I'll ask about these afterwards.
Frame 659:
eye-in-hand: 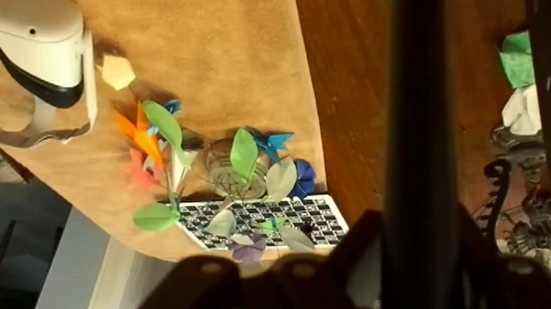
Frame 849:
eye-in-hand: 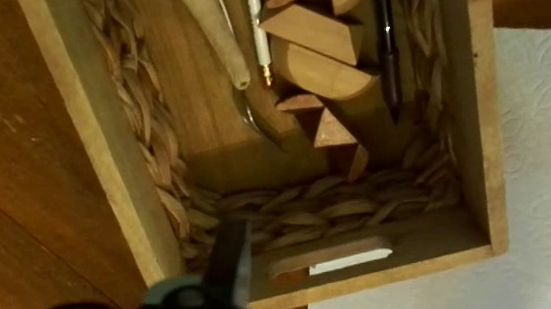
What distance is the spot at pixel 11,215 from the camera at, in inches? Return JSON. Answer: {"value_in": 17}
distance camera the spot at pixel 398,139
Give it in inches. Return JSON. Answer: {"value_in": 16}
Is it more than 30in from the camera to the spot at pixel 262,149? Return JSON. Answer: {"value": false}
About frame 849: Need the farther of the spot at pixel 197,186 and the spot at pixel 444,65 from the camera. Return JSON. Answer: {"value": "spot at pixel 197,186"}
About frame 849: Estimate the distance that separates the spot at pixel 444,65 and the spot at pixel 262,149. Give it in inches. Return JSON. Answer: {"value_in": 5}
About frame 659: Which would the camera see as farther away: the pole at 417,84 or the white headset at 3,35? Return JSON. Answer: {"value": "white headset"}
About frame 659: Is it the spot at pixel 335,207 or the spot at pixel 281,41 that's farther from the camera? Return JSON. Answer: {"value": "spot at pixel 335,207"}
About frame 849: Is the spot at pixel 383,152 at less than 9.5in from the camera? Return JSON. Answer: {"value": false}
